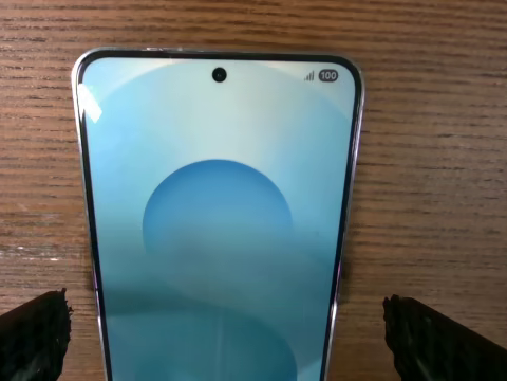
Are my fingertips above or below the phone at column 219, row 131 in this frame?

below

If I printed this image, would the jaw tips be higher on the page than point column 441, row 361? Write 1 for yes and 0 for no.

1

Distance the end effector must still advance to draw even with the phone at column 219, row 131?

13 millimetres

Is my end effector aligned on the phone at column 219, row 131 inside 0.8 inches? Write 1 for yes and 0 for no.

0

